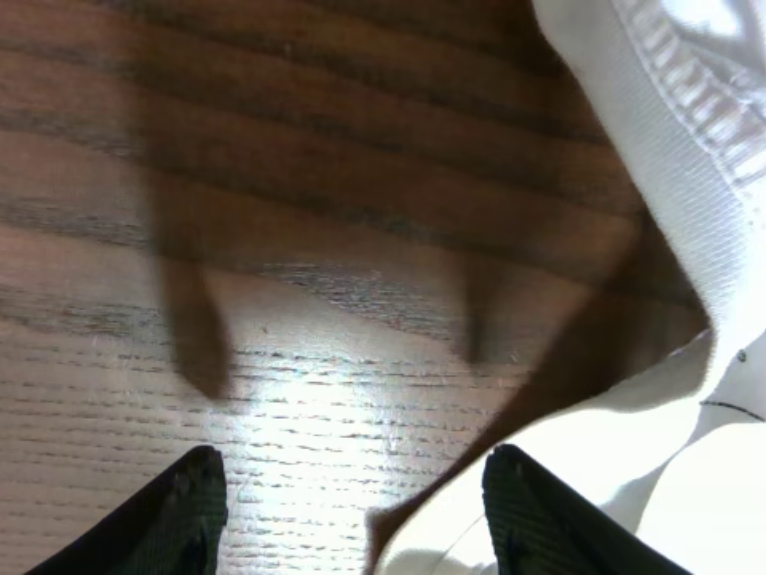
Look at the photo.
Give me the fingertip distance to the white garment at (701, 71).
9.0 cm.
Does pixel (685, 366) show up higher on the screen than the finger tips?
Yes.
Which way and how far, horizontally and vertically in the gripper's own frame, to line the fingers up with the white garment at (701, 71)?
Right by 5.7 cm and up by 6.7 cm.
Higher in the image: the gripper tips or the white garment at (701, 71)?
The white garment at (701, 71).
